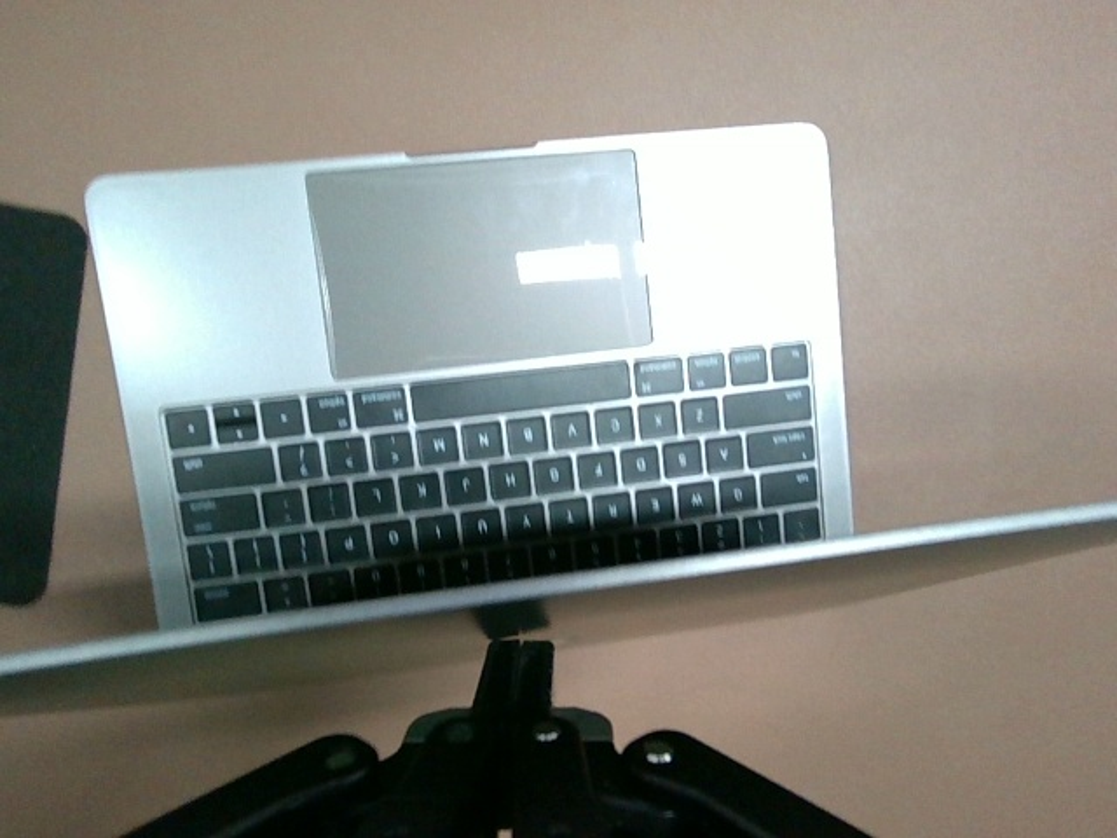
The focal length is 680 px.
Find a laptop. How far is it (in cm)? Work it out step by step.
Pixel: (475, 374)
Edge pixels: (123, 403), (840, 348)
Size in pixels = √((840 − 123)² + (403 − 348)²) = 719 px
True size ≈ 30.4 cm
Distance = focal length × true size / size in pixels = 680 × 30.4 / 719 = 28.8 cm
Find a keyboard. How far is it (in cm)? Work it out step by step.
Pixel: (362, 493)
Edge pixels: (179, 515), (816, 434)
Size in pixels = √((816 − 179)² + (515 − 434)²) = 642 px
True size ≈ 27.4 cm
Distance = focal length × true size / size in pixels = 680 × 27.4 / 642 = 29.0 cm
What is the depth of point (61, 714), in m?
0.283
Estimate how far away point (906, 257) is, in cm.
30.4
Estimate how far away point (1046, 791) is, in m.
0.333
